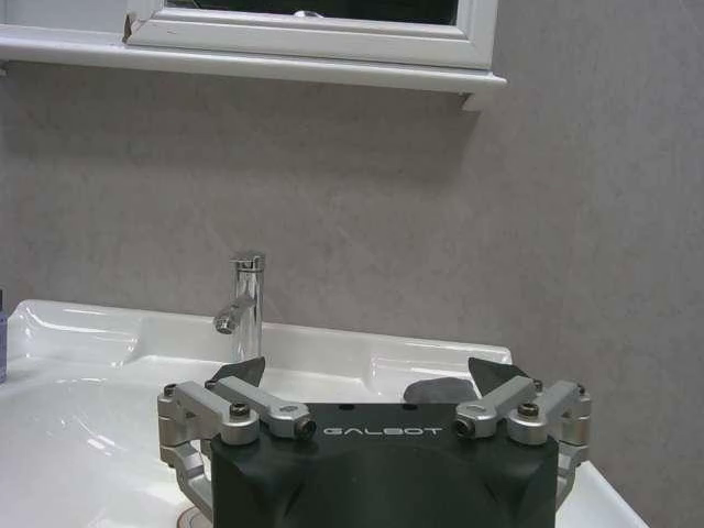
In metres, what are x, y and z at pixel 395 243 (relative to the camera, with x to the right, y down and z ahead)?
(0.078, -0.037, 0.687)

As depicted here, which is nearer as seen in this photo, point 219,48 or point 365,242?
point 219,48

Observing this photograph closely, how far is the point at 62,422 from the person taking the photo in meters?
0.56

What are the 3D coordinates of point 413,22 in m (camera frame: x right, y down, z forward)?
(0.092, -0.337, 0.589)

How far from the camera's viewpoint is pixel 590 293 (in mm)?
678

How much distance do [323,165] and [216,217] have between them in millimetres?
194

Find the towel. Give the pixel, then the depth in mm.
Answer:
(440, 387), 575 mm

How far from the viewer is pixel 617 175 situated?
0.66 m

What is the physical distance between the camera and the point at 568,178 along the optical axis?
66.0 cm

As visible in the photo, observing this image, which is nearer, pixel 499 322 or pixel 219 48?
pixel 219 48

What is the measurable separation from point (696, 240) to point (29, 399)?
0.98 meters

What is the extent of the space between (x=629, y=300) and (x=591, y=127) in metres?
0.28

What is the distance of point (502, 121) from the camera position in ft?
2.15

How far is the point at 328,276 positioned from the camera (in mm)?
699

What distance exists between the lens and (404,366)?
0.67 meters

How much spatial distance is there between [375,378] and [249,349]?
0.20 m

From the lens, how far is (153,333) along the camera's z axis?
697 mm
